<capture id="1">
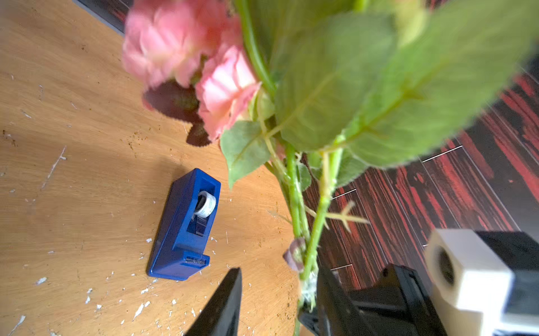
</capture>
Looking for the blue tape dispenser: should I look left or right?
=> Left.
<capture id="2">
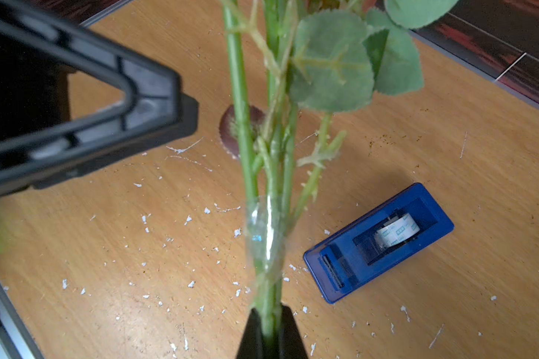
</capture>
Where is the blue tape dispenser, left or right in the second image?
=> Right.
